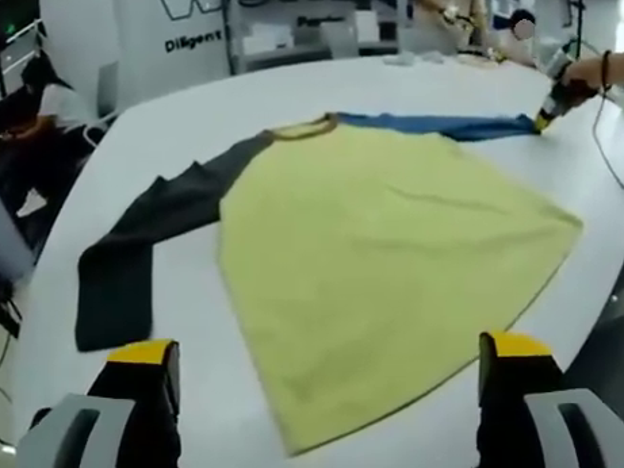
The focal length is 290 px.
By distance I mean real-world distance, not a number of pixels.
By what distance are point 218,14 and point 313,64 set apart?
1.79m

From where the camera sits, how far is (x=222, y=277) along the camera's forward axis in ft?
0.79

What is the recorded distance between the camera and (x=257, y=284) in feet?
0.77

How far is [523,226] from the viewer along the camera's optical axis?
0.25 metres

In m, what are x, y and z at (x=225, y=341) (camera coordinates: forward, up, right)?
(0.196, -0.080, -0.064)

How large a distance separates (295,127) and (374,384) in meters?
0.42

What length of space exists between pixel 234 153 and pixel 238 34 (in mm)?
1833

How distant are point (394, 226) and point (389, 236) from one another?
1.5 centimetres

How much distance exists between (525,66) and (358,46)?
134.0 centimetres

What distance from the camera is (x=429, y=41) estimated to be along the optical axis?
118.8 cm

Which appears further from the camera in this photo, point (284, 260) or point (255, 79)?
point (255, 79)

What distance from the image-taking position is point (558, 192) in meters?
0.29

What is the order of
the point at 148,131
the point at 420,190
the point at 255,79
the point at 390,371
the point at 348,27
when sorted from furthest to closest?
the point at 348,27
the point at 255,79
the point at 148,131
the point at 420,190
the point at 390,371

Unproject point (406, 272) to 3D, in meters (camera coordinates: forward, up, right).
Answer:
(0.228, -0.033, 0.078)

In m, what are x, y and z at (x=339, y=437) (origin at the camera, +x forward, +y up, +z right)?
(0.141, -0.123, 0.014)

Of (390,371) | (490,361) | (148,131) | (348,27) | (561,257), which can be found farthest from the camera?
(348,27)

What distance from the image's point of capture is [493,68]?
40.22 inches

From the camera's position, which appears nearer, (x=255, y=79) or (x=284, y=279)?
(x=284, y=279)

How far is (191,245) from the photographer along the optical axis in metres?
0.28

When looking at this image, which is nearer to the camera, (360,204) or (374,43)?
(360,204)

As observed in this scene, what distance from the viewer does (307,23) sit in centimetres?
229.3

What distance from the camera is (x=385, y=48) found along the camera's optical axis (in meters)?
2.28

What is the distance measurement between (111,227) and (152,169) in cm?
14.7
